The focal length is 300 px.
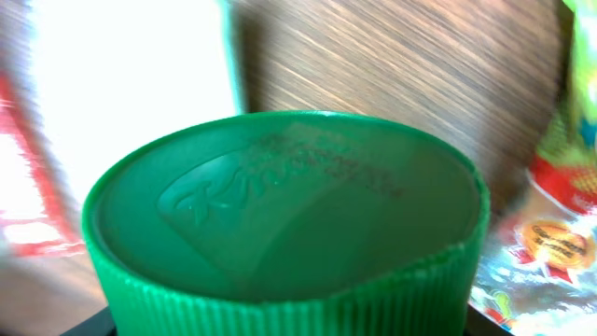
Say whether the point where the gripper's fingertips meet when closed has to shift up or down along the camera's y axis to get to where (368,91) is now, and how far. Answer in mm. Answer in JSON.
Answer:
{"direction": "up", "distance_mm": 69}

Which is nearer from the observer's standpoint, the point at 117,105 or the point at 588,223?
the point at 588,223

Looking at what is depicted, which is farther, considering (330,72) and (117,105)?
(117,105)

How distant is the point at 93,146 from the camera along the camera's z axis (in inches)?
6.67

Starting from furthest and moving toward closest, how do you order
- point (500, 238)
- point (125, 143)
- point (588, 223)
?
1. point (125, 143)
2. point (500, 238)
3. point (588, 223)

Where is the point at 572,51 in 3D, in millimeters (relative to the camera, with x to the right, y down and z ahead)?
(99, -41, 108)

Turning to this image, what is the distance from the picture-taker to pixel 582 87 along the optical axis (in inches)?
4.16

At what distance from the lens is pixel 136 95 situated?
6.00 inches

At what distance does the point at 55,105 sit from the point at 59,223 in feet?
0.251

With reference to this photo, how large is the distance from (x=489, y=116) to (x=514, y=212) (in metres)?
0.047

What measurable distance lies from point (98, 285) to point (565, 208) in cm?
27.7

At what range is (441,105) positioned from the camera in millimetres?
134

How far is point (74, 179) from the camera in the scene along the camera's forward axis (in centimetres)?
18.1

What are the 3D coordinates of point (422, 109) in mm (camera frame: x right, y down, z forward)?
(57, -26, 135)

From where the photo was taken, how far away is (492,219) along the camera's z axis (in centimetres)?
15.0

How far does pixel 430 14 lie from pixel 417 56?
0.053 ft

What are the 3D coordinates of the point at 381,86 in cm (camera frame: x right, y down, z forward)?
(3.8, -3.6, 13.4)

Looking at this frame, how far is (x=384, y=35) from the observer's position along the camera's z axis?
0.126m

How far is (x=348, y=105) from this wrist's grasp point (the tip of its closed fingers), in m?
0.081

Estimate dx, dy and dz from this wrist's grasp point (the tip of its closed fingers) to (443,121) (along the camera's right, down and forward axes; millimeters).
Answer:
(67, -55, 41)

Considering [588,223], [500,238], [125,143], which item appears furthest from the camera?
[125,143]

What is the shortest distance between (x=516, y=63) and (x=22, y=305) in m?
0.365

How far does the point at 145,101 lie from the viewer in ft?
0.503

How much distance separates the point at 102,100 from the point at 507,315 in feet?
0.739

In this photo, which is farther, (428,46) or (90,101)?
(90,101)

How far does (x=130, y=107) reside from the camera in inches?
6.14

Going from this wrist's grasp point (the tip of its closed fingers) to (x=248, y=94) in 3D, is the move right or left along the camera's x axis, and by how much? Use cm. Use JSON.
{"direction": "left", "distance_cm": 2.2}
